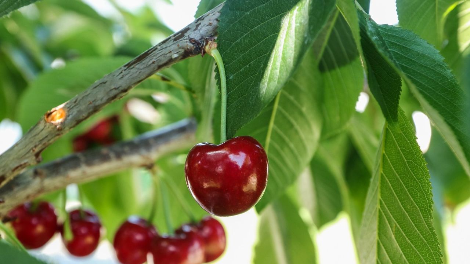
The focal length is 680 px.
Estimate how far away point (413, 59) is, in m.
0.202
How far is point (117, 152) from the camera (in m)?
0.308
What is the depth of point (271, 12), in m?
0.205
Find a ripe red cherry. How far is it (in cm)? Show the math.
Pixel: (227, 175)
Edge pixels: (188, 188), (267, 162)
Span in the image = √((267 − 188)² + (188 − 162)²) = 83 px
Real span ≈ 2.5 cm
Distance = focal length × real span / span in the image = 680 × 2.5 / 83 = 20.5 cm
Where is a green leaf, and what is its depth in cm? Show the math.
Pixel: (289, 130)
Edge pixels: (260, 210), (309, 52)
Span in the image = √((309 − 260)² + (210 − 52)²) = 165 px
Real span ≈ 6.7 cm
Distance = focal length × real span / span in the image = 680 × 6.7 / 165 = 27.6 cm
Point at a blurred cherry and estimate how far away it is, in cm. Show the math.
Pixel: (33, 223)
Edge pixels: (24, 246), (43, 201)
Span in the image = √((43 − 24)² + (246 − 201)²) = 49 px
Real span ≈ 2.3 cm
Distance = focal length × real span / span in the image = 680 × 2.3 / 49 = 31.9 cm
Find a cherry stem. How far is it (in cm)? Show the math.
Pixel: (223, 86)
Edge pixels: (214, 42), (226, 139)
Span in the image = √((226 − 214)² + (139 − 42)²) = 98 px
Real span ≈ 2.9 cm
Distance = focal length × real span / span in the image = 680 × 2.9 / 98 = 20.1 cm
